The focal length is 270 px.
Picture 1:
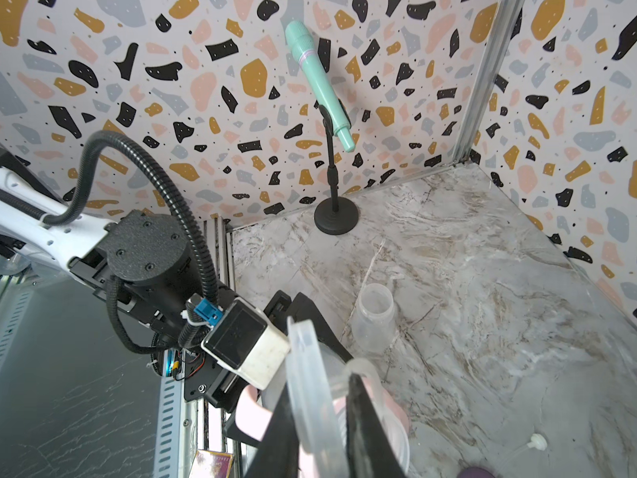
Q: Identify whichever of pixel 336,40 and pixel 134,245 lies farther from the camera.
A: Pixel 336,40.
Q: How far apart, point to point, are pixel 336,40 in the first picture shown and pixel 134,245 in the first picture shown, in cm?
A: I'd say 52.5 centimeters.
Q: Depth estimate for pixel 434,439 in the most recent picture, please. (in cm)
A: Roughly 41.1 centimeters.
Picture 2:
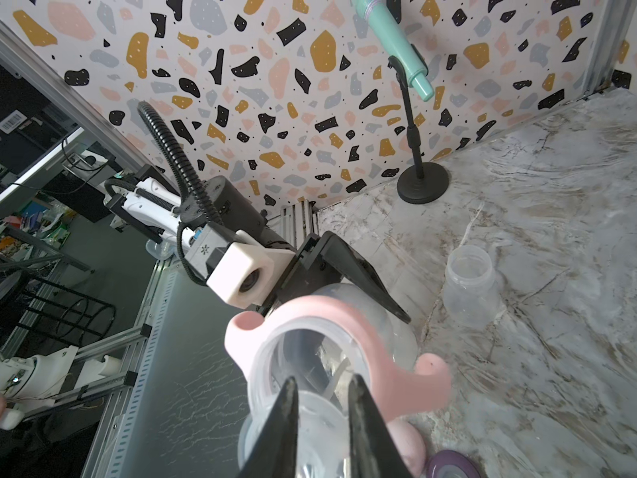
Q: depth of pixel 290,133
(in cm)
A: About 64.3 centimeters from the camera.
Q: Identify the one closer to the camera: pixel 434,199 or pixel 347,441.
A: Pixel 347,441 is closer to the camera.
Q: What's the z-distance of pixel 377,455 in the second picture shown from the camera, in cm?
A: Approximately 6.2 centimeters.
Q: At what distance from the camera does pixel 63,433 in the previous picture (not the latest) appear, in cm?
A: 47.6 centimeters.
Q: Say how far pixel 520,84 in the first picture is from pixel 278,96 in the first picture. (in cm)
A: They're about 53.3 centimeters apart.
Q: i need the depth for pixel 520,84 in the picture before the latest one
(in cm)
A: That's 58.0 centimeters.
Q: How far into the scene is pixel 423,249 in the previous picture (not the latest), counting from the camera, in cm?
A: About 61.2 centimeters from the camera.
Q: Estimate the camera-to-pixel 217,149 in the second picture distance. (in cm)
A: I'd estimate 65.5 centimeters.
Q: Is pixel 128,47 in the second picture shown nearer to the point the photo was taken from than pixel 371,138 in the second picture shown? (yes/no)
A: yes
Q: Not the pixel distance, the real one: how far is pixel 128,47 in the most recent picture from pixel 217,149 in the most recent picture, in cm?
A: That's roughly 22.7 centimeters.
